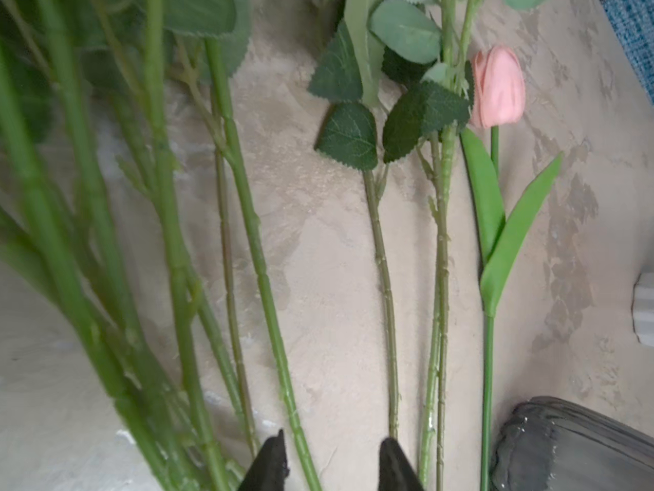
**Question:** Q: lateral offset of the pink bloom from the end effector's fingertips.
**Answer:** Right: 9.9 cm

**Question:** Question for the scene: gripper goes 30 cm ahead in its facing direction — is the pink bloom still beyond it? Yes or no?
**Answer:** No

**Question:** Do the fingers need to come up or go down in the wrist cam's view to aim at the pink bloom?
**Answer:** Up

